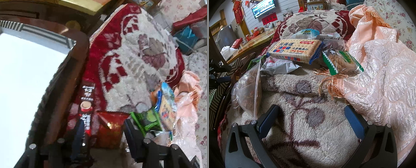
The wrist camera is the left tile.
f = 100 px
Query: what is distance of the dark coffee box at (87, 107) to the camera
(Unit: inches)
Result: roughly 6.0 inches
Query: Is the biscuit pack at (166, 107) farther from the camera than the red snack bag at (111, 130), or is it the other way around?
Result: the biscuit pack
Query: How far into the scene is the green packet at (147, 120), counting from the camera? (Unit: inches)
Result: roughly 6.7 inches
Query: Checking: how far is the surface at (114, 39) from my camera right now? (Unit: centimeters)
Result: roughly 31.9 centimeters
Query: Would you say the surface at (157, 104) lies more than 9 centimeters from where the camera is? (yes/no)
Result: yes
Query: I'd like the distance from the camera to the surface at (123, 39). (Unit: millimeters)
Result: roughly 336 millimeters
